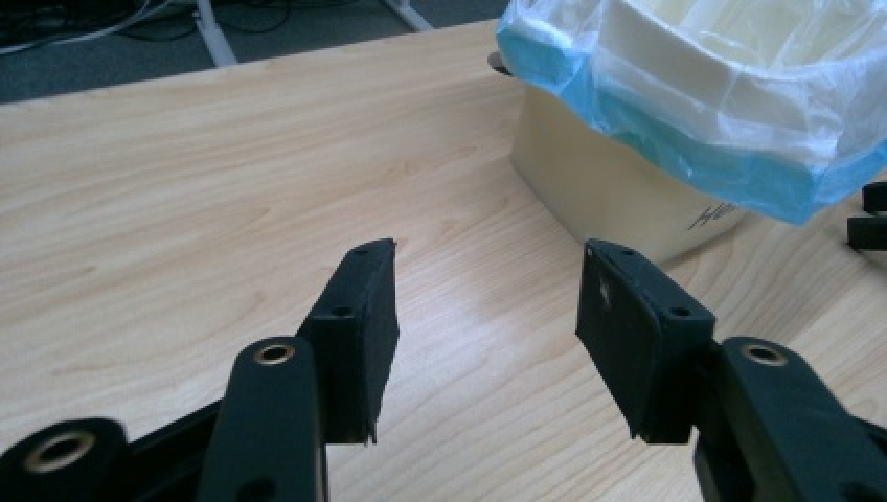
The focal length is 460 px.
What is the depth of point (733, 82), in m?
0.186
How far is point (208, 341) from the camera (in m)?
0.235
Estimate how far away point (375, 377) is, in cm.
8.2
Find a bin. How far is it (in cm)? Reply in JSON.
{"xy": [630, 176], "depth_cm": 25.3}
